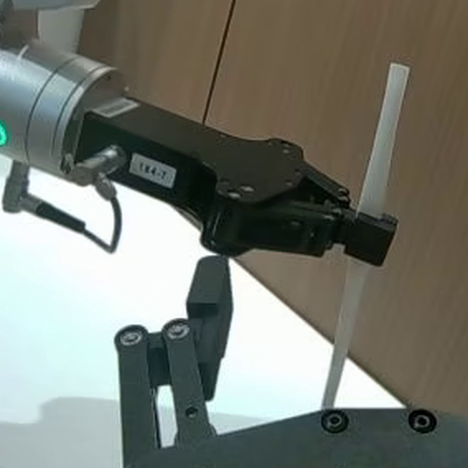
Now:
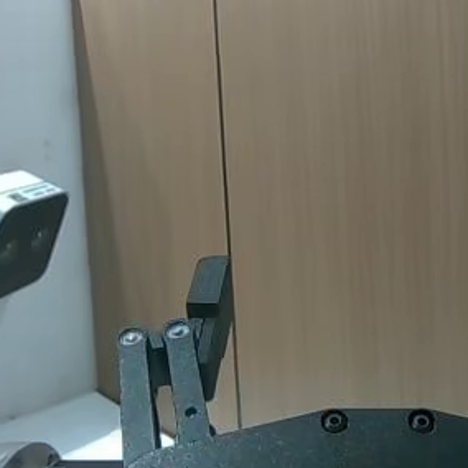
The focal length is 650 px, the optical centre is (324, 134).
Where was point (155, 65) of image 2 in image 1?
out of view
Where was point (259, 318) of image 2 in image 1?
[242, 77]
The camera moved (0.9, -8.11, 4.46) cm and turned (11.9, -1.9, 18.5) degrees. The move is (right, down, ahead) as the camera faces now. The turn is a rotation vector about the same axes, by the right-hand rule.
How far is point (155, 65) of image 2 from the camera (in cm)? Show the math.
In image 1: out of view, so can't triangulate
Depth ≈ 79.6 cm
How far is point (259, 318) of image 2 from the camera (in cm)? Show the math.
In image 1: (242, 77)
Lens distortion: small
Corrected for the turn = (242, 77) rotated by (-11.9, 1.9, -18.5) degrees = (271, 236)
Shift in y = 236 − 318 = -82 px
Pixels from centre = 236 − 134 = 102 px
Depth = (focal length × move down − pixels from centre × move ahead) / shift = (650 × (-8.11) − 102 × 4.46) / (-82) = (-5271.5 − 454.92) / (-82) = -5726.42 / (-82) = 69.8 cm
